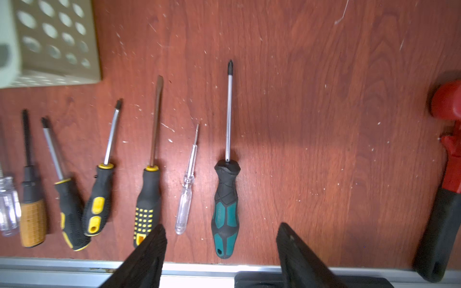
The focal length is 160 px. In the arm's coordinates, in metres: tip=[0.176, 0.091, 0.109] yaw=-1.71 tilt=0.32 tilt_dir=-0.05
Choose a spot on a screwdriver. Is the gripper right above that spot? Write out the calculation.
Screwdriver: pixel (224, 220)
Where the gripper would land: (228, 181)
Error right in the image ≈ -0.003 m
Error up in the image ≈ -0.039 m
Image right, in the arm's axes = (cos(yaw), sin(yaw)) = (cos(-1.71), sin(-1.71)) = (-0.139, -0.990)
Image up, in the arm's axes = (-sin(yaw), cos(yaw)) = (0.990, -0.139)
Move = error right · image right + error up · image up = -0.003 · (-0.139, -0.990) + (-0.039) · (0.990, -0.139) = (-0.038, 0.008) m
Goal = tip + move = (0.176, 0.091) + (-0.038, 0.008) = (0.138, 0.099) m
Distance to move = √((-0.038)² + 0.008²) = 0.039 m
Lined up (within 0.02 m)? 0.039 ≥ 0.02, so no
